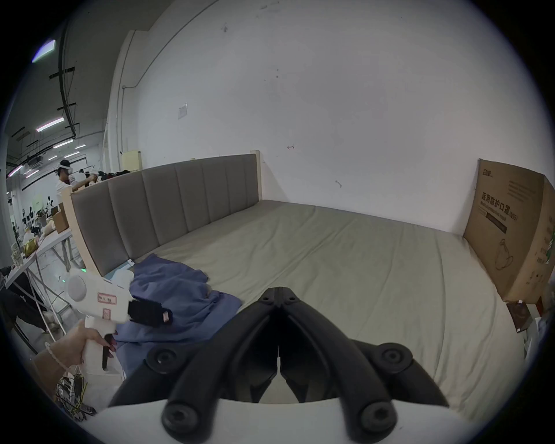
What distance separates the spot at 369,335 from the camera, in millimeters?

262

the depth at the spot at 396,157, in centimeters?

71.7

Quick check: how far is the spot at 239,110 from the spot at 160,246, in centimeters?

113.7

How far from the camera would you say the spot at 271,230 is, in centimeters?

75.0

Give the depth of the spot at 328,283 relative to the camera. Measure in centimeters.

42.7

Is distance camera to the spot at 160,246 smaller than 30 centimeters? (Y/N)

N

